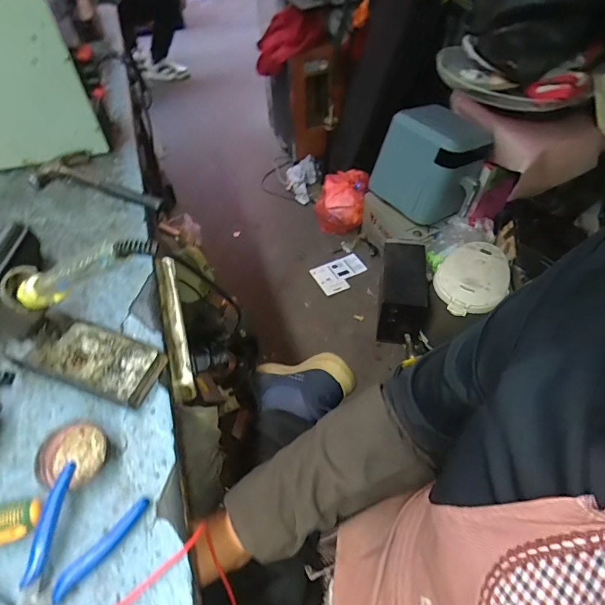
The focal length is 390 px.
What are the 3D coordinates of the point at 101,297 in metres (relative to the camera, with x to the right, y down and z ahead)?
(-0.259, -0.006, 0.509)

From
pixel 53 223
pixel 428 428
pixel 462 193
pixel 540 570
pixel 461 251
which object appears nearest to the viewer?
pixel 540 570

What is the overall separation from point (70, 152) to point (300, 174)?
1.392 m

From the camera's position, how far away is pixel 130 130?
77.6 cm

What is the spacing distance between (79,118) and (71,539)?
2.087ft

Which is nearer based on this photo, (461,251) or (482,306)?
(482,306)

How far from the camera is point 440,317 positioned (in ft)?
4.205

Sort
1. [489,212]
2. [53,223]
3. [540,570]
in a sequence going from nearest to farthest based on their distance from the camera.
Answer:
[540,570] < [53,223] < [489,212]

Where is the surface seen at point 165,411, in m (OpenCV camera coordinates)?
(-0.146, 0.116, 0.418)

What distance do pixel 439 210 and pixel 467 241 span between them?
20.4 centimetres

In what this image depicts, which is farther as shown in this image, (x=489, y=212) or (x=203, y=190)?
(x=203, y=190)

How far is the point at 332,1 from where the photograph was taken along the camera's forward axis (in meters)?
1.870

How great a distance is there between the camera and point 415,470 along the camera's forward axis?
1.330 ft

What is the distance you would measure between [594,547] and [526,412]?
70mm

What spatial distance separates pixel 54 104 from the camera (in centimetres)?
64.6

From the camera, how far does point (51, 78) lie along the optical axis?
0.616 metres

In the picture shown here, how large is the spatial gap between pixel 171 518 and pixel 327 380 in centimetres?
36.7

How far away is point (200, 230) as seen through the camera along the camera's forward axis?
5.923ft

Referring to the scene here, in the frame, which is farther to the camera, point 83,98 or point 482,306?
point 482,306

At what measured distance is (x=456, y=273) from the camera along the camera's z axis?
3.986ft

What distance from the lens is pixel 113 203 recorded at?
25.05 inches

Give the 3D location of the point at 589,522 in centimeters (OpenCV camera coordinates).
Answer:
(13.7, 10.5, 18.9)

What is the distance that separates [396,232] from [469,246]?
0.355m
